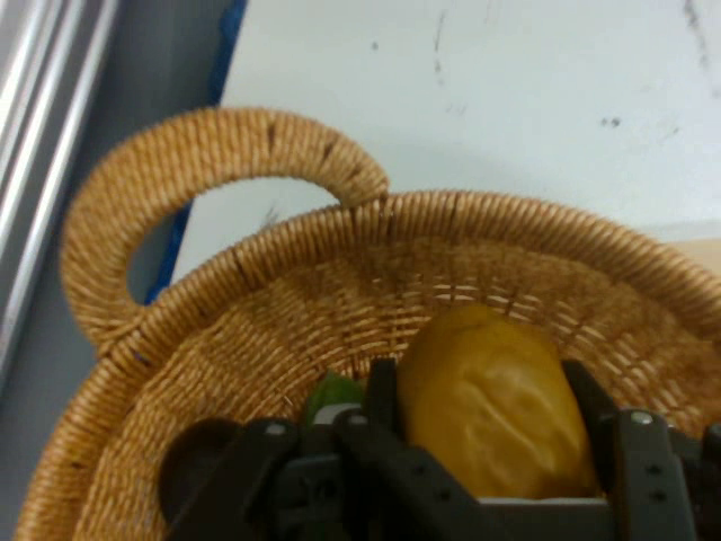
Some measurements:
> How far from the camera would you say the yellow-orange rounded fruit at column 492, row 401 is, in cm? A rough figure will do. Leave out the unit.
16
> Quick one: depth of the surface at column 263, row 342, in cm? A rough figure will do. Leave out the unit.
26
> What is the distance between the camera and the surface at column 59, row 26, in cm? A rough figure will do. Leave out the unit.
43
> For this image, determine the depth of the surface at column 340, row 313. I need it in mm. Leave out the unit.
260
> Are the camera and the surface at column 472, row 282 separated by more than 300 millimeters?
Nope
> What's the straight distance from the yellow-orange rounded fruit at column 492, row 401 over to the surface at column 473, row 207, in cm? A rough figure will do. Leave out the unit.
8
